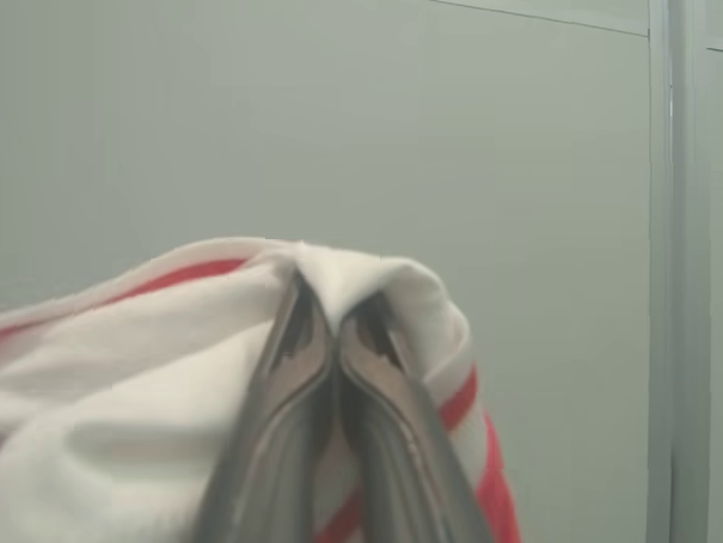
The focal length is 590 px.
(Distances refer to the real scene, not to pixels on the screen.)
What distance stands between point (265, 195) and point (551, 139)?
0.313 m

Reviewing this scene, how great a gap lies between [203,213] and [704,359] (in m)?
0.549

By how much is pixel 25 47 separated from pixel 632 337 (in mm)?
694

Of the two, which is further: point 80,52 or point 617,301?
point 617,301

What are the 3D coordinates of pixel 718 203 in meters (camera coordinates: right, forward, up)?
(0.397, 0.653, 0.075)

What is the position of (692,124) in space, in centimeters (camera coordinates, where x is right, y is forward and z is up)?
(37.1, 65.3, 16.4)

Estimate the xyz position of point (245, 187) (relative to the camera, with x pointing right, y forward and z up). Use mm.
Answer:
(-116, 580, 84)

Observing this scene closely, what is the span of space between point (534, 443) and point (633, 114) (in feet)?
1.228

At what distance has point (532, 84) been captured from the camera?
24.97 inches

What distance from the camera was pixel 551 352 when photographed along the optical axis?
62.1 cm

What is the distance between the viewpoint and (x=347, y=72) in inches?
23.78

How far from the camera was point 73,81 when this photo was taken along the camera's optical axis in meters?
0.563

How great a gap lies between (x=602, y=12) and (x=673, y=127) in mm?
153

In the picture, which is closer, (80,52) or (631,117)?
(80,52)

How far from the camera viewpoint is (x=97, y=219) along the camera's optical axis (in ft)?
1.836

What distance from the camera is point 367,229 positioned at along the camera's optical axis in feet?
1.959

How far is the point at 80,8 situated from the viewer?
0.569m

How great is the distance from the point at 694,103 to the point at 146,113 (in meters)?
0.598

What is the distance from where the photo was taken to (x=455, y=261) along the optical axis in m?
0.610

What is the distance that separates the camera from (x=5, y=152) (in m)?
0.549
